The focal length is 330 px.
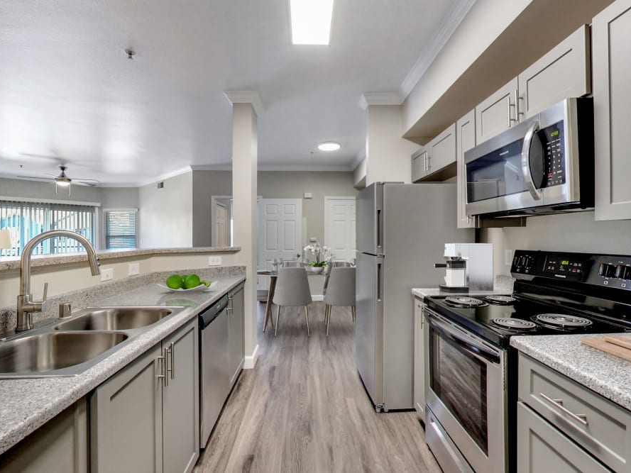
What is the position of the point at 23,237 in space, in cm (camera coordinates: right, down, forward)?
(-633, 2, 735)

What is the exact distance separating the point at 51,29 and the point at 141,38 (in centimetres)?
54

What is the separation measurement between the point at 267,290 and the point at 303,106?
380cm

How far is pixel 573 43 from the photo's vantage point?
1.22m

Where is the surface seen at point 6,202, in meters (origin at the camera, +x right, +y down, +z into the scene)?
(-6.32, -0.70, 6.96)

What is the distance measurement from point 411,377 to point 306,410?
777 mm

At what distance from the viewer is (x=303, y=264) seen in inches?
241

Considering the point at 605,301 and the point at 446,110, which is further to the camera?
the point at 446,110

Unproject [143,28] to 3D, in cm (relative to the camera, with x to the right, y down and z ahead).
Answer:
(-112, -136, 220)

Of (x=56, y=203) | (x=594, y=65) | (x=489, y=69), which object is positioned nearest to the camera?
(x=594, y=65)

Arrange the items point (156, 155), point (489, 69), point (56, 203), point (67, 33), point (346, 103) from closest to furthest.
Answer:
point (489, 69) < point (67, 33) < point (346, 103) < point (156, 155) < point (56, 203)

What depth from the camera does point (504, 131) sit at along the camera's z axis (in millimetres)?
1593

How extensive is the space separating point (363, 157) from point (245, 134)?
9.17 ft

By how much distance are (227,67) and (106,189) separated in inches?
288

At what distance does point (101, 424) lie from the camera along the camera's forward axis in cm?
91

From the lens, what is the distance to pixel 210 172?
6754 millimetres

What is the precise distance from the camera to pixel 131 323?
1701 millimetres

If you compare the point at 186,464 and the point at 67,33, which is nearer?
the point at 186,464

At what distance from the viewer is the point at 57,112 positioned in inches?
146

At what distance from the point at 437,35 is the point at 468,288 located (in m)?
1.68

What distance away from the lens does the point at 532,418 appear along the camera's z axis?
3.49 ft

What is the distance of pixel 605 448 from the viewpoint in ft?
2.63
